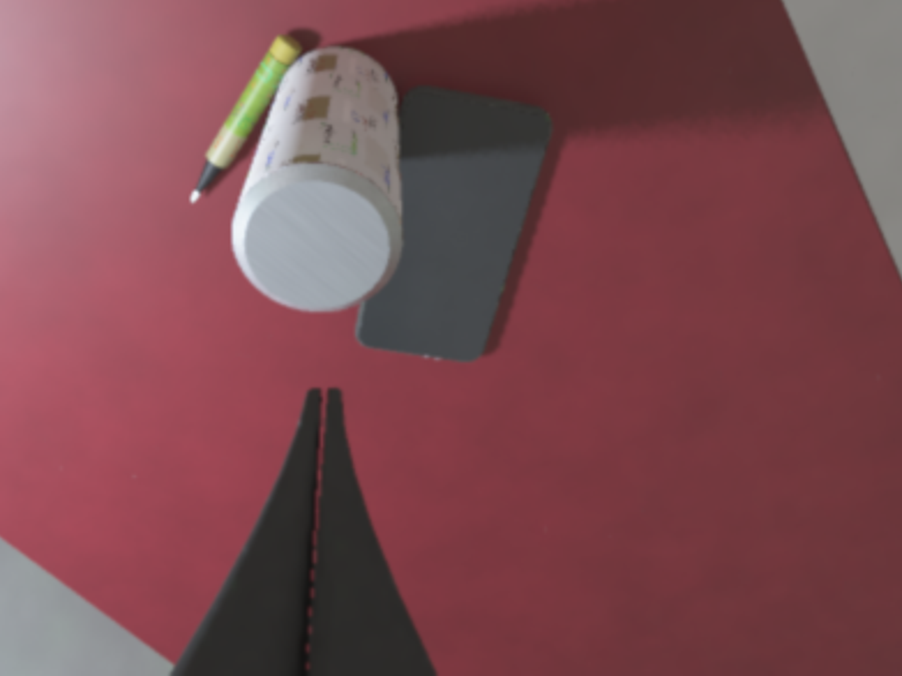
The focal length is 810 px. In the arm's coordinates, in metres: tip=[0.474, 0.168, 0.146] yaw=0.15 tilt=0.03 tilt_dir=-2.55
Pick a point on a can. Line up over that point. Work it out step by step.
Can: pixel (324, 185)
Where the gripper would land: (343, 206)
Error right in the image ≈ -0.005 m
Error up in the image ≈ 0.007 m
Image right, in the arm's axes = (cos(yaw), sin(yaw)) = (cos(0.15), sin(0.15)) = (0.989, 0.149)
Image up, in the arm's axes = (-sin(yaw), cos(yaw)) = (-0.149, 0.989)
Move = error right * image right + error up * image up = -0.005 * (0.989, 0.149) + 0.007 * (-0.149, 0.989) = (-0.006, 0.006) m
Goal = tip + move = (0.474, 0.168) + (-0.006, 0.006) = (0.468, 0.174) m
Length of the move = sqrt((-0.006)^2 + 0.006^2) = 0.008 m
Already lined up (within 0.02 m)? 0.008 < 0.02, so yes
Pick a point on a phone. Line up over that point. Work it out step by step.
Phone: pixel (455, 220)
Where the gripper would land: (343, 206)
Error right in the image ≈ 0.046 m
Error up in the image ≈ -0.071 m
Image right, in the arm's axes = (cos(yaw), sin(yaw)) = (cos(0.15), sin(0.15)) = (0.989, 0.149)
Image up, in the arm's axes = (-sin(yaw), cos(yaw)) = (-0.149, 0.989)
Move = error right * image right + error up * image up = 0.046 * (0.989, 0.149) + (-0.071) * (-0.149, 0.989) = (0.056, -0.063) m
Goal = tip + move = (0.474, 0.168) + (0.056, -0.063) = (0.530, 0.105) m
Length of the move = sqrt(0.056^2 + (-0.063)^2) = 0.084 m
Already lined up (within 0.02 m)? 0.084 >= 0.02, so no
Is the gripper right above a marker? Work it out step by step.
Marker: pixel (247, 109)
Where the gripper would land: (343, 206)
Error right in the image ≈ -0.047 m
Error up in the image ≈ -0.013 m (measured in the arm's xy plane; from this camera angle, the point appears above the landing spot)
Image right, in the arm's axes = (cos(yaw), sin(yaw)) = (cos(0.15), sin(0.15)) = (0.989, 0.149)
Image up, in the arm's axes = (-sin(yaw), cos(yaw)) = (-0.149, 0.989)
Move = error right * image right + error up * image up = -0.047 * (0.989, 0.149) + (-0.013) * (-0.149, 0.989) = (-0.045, -0.020) m
Goal = tip + move = (0.474, 0.168) + (-0.045, -0.020) = (0.429, 0.148) m
Length of the move = sqrt((-0.045)^2 + (-0.020)^2) = 0.049 m
Lined up (within 0.02 m)? 0.049 >= 0.02, so no
